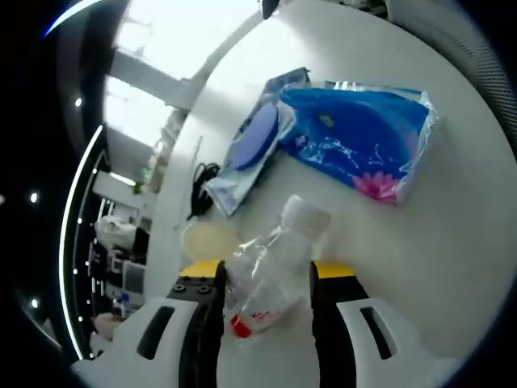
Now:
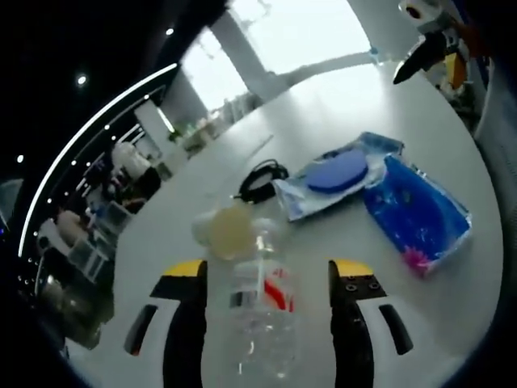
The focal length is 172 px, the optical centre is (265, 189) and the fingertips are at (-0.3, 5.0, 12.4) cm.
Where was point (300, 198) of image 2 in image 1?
[234, 186]
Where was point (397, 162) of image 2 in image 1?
[295, 91]
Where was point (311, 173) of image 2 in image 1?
[234, 155]
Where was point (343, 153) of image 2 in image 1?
[255, 116]
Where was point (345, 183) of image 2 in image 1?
[263, 145]
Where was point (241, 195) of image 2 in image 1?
[191, 212]
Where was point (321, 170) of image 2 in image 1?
[241, 147]
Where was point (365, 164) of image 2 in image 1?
[276, 113]
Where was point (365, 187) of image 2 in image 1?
[279, 139]
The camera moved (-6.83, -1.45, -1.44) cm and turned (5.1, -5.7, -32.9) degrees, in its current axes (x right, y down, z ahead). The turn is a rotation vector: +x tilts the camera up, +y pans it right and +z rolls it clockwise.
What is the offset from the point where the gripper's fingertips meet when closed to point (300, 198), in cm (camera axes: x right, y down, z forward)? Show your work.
In image 1: (234, 186)
Lens distortion: small
Corrected for the turn = (234, 186) rotated by (-5.1, 5.7, 32.9) degrees = (253, 189)
Disparity in x = 253 - 300 = -47 px
Pixels from centre = 253 - 265 = -12 px
Depth = (focal length * move right - pixels from centre * move ahead) / disparity = (172 * (-6.83) - (-12) * (-1.44)) / (-47) = (-1174.76 - 17.28) / (-47) = -1192.04 / (-47) = 25.4 cm
Right of the camera = (x - centre x) * depth / focal length = (300 - 265) * 25.4 / 172 = 5.2 cm
Down from the camera = (y - centre y) * depth / focal length = (198 - 189) * 25.4 / 172 = 1.3 cm
From the fingertips = (right, down, depth) - fingertips = (5.2, 1.3, 25.4) - (-0.3, 5.0, 12.4) = (5.5, -3.7, 13.0) cm
Is that point where the fingertips would close? no
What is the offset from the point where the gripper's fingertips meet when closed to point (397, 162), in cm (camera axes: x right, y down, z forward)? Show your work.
In image 1: (295, 91)
Lens distortion: too large to triangulate
Depth: about 14.5 cm
Right of the camera: about 14.4 cm
Down from the camera: about -2.9 cm
From the fingertips = (right, down, depth) - fingertips = (14.4, -2.9, 14.5) - (-0.3, 5.0, 12.4) = (14.7, -7.9, 2.1) cm
Is that point where the fingertips would close? no
